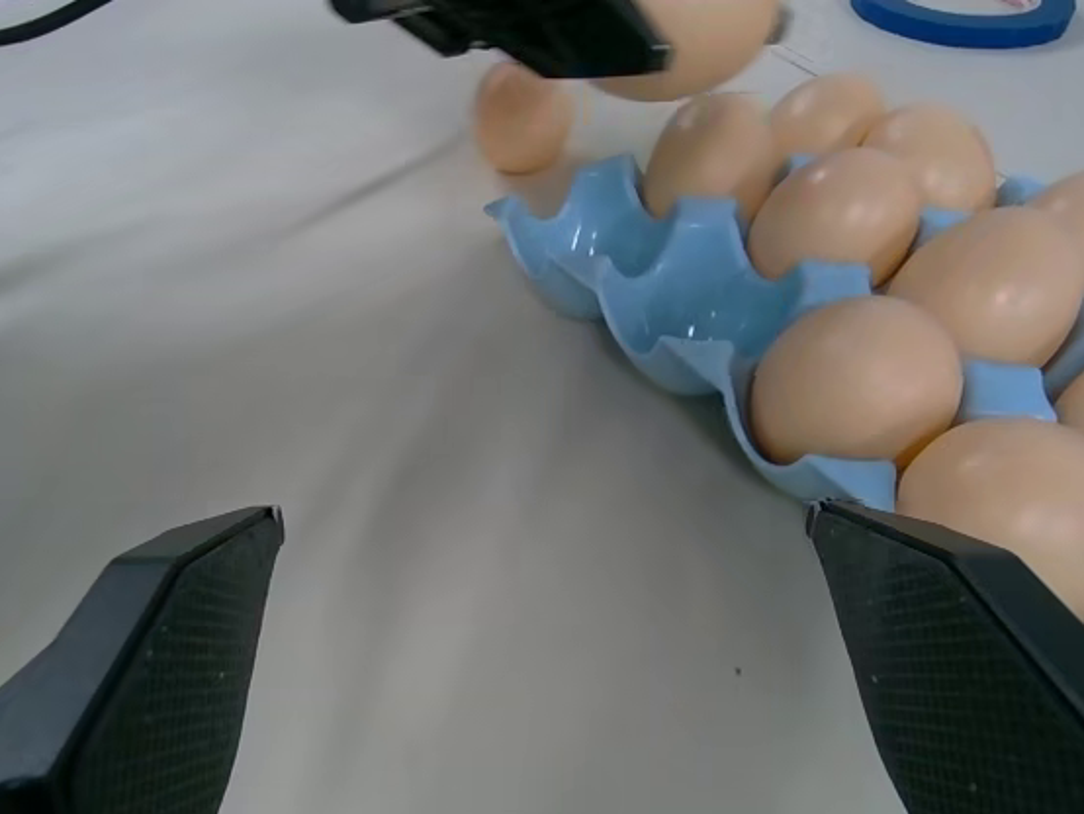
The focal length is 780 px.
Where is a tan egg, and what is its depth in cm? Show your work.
Position in the image: (848, 206)
Edge pixels: (761, 209), (918, 220)
Apparent size = sqrt((918 - 761)^2 + (220 - 209)^2) = 157 px
Real size ≈ 4.1 cm
Depth = focal length * real size / apparent size = 780 * 4.1 / 157 = 20.4 cm
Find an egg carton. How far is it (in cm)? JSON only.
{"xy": [679, 294], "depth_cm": 22.3}
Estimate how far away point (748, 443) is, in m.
0.180
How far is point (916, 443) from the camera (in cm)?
16.7
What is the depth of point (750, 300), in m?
0.216
